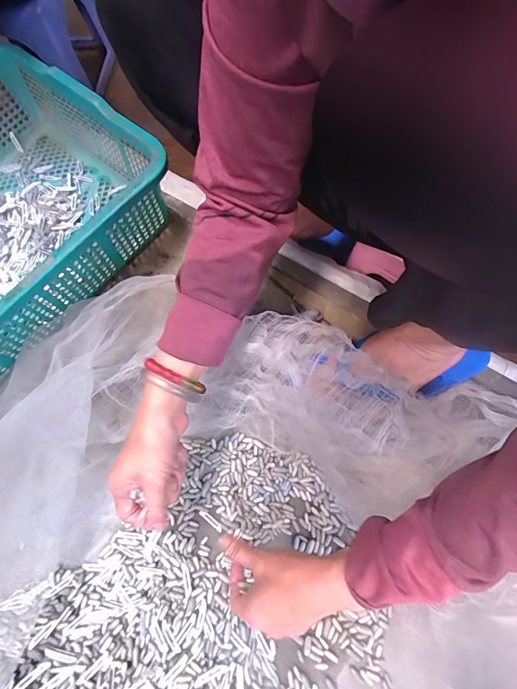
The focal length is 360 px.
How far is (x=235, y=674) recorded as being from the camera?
37.0 centimetres

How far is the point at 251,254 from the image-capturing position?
1.114ft

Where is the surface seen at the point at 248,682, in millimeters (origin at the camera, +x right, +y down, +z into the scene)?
(-10, 346, 372)

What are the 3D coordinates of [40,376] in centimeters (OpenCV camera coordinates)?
(-26.4, 3.9, 43.9)

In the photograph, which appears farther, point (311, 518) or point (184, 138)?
point (311, 518)

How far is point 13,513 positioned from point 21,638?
0.13 m

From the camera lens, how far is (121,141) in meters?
0.50

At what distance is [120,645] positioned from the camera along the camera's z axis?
375mm

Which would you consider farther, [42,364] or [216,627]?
[42,364]

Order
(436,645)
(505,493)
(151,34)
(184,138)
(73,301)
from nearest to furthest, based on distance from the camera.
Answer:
1. (505,493)
2. (151,34)
3. (184,138)
4. (436,645)
5. (73,301)

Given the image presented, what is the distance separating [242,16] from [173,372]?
261 mm

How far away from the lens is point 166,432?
1.081 ft

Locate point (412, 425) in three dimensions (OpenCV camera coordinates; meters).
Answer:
(0.138, 0.073, 0.325)

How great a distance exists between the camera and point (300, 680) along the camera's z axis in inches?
14.88

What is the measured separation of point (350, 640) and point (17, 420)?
445 millimetres

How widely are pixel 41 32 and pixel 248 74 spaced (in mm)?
707

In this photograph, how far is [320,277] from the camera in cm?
53.9

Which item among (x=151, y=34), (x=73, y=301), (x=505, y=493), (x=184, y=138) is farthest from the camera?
(x=73, y=301)

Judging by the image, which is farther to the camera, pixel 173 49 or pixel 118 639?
pixel 118 639

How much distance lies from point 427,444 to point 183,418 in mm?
227

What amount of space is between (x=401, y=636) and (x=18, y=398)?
1.659 ft

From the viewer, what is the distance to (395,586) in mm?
263

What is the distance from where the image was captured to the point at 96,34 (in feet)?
2.90
